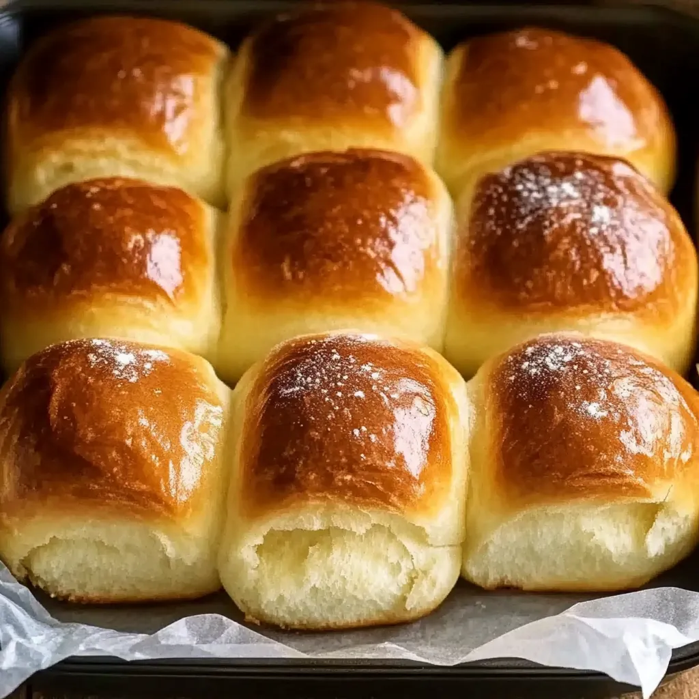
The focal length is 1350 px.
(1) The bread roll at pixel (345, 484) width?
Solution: roughly 0.060m
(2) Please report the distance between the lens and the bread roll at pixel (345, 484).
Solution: roughly 0.339m
